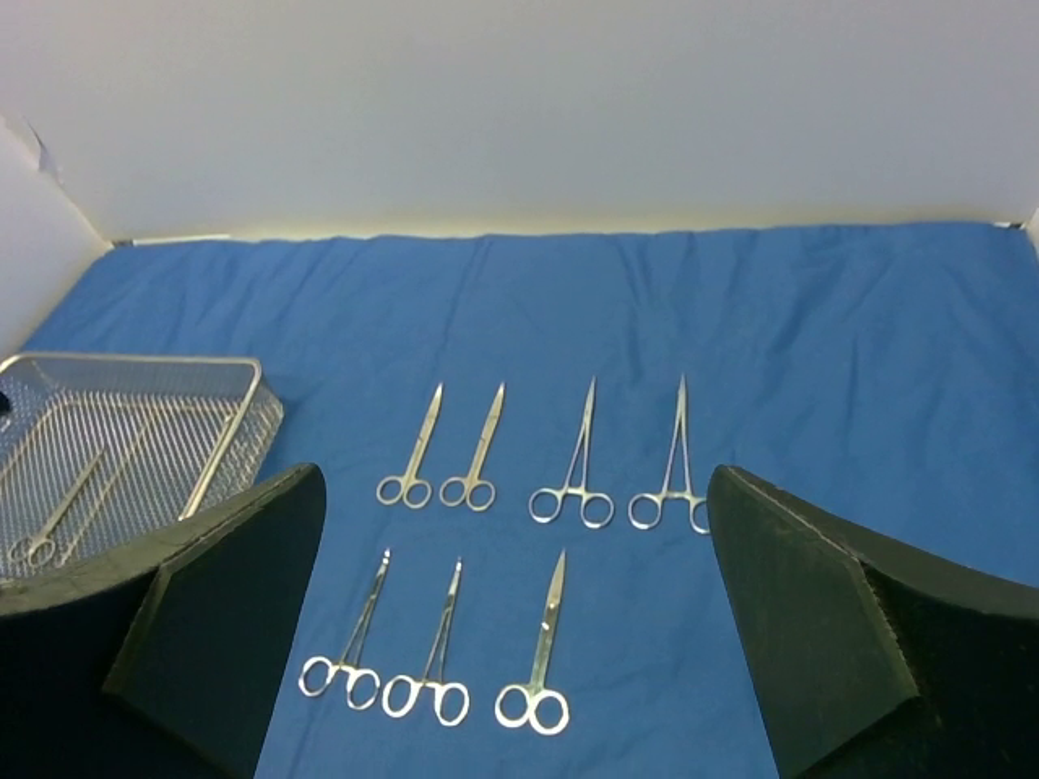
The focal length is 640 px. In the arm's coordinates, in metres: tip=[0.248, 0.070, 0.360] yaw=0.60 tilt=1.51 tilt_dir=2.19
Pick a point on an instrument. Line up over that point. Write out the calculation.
Instrument: pixel (536, 693)
Spot straight below the gripper: (625, 724)
Error right in the image ≈ -0.062 m
Error up in the image ≈ 0.022 m
Image right, in the arm's axes = (cos(yaw), sin(yaw)) = (cos(0.60), sin(0.60)) = (0.825, 0.565)
Image up, in the arm's axes = (-sin(yaw), cos(yaw)) = (-0.565, 0.825)
Move = error right × image right + error up × image up = -0.062 × (0.825, 0.565) + 0.022 × (-0.565, 0.825) = (-0.064, -0.017) m
New position = tip + move = (0.248, 0.070) + (-0.064, -0.017) = (0.184, 0.053) m
Length of the move = √((-0.064)² + (-0.017)²) = 0.066 m
Lined up before moving (within 0.02 m)? 0.066 ≥ 0.02, so no
